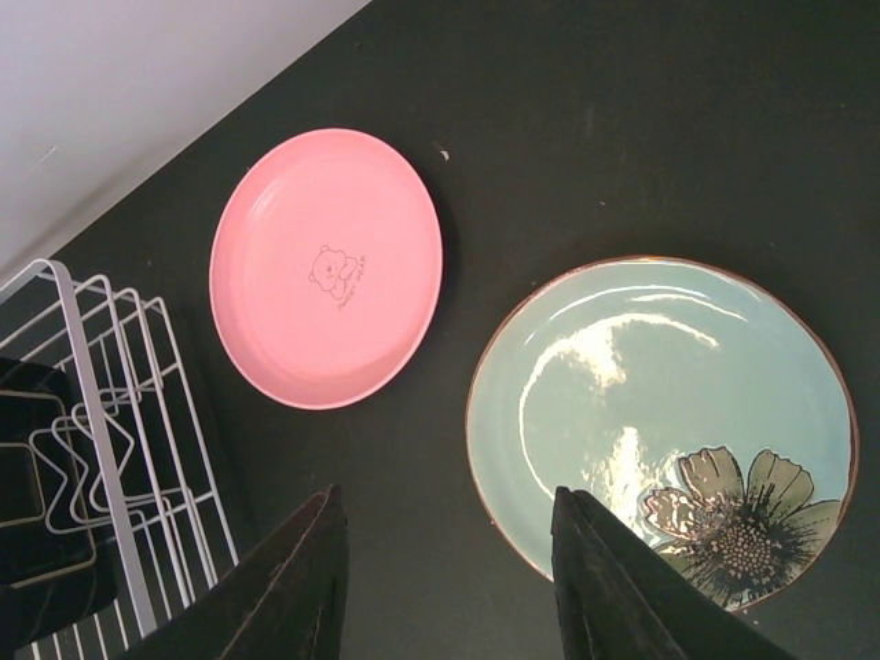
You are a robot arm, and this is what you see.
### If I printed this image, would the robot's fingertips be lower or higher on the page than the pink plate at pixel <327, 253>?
lower

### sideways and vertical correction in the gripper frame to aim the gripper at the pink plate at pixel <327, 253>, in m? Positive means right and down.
-0.089, 0.053

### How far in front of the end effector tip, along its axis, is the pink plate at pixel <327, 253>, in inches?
12.5

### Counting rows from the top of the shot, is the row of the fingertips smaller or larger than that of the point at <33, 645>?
smaller

